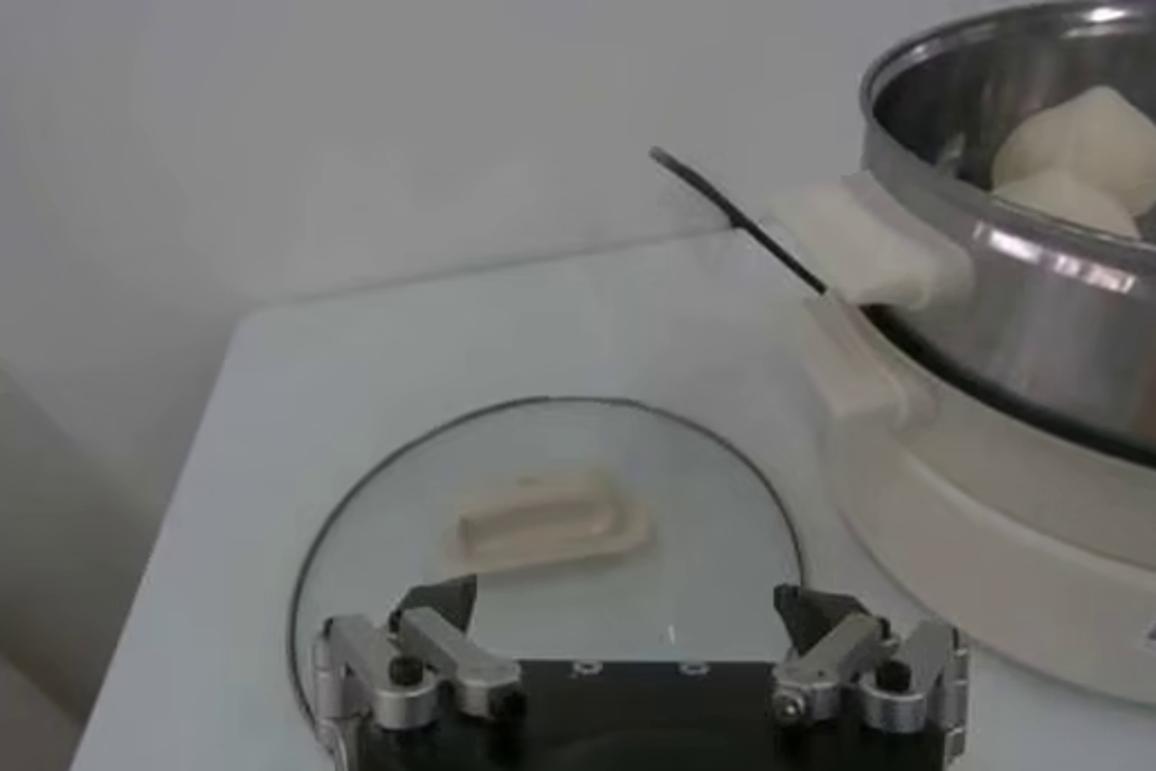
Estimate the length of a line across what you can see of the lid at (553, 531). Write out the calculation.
Physical size ≈ 27.8 cm
Opposite edges: (320, 538), (792, 525)
Size in pixels = √((792 - 320)² + (538 - 525)²) = 472 px
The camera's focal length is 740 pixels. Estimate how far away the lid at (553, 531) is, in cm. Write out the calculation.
Depth = focal length · physical size / size in pixels = 740 · 27.8 / 472 = 43.6 cm
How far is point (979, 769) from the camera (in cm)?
32.4
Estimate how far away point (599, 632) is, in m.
0.383
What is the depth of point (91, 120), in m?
0.520
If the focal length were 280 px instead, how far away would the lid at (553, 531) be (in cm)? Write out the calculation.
Depth = focal length · physical size / size in pixels = 280 · 27.8 / 472 = 16.5 cm
